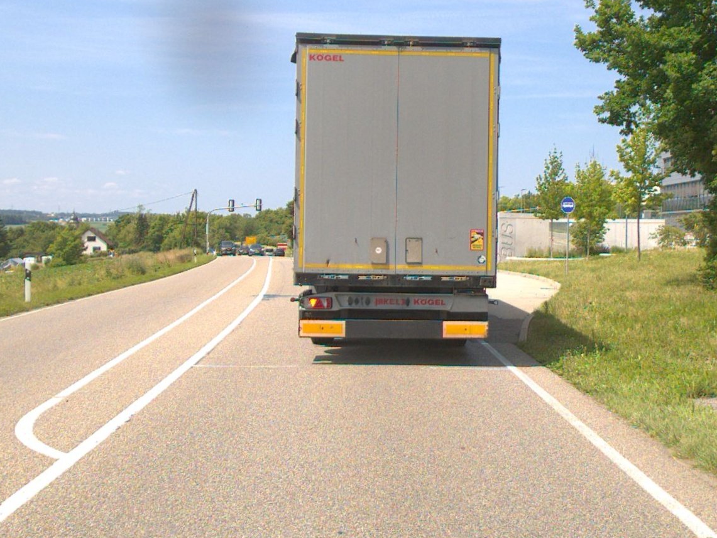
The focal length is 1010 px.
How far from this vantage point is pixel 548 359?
1337 cm

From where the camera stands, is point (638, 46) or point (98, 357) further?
point (638, 46)

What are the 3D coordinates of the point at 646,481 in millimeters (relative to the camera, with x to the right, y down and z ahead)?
(1868, 1308, 6528)

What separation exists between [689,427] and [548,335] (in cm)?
800

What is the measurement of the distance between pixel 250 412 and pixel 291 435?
46.4 inches

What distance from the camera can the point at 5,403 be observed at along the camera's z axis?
975cm

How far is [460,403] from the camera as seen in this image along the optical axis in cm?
965

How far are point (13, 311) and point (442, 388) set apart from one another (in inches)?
607

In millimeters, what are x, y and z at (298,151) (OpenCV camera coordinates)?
(-702, -1307, 11887)

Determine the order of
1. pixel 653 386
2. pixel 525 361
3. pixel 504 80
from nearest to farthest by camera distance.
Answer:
pixel 653 386 → pixel 504 80 → pixel 525 361

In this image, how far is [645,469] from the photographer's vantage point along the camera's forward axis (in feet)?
22.7

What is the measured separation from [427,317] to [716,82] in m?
15.8

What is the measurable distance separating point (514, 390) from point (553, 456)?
3.32m

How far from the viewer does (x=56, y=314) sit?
2271cm

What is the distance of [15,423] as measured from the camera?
8.50 m

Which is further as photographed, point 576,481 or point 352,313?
point 352,313

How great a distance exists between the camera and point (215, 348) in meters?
14.4

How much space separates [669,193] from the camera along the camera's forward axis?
3998 centimetres

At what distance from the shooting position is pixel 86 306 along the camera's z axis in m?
25.2

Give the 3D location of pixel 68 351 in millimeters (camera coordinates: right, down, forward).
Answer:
(-4039, 1102, 14374)

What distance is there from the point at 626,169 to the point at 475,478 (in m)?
35.6

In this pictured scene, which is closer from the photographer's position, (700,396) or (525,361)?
(700,396)

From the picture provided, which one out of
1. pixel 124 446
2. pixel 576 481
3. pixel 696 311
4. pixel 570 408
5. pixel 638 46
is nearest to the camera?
pixel 576 481
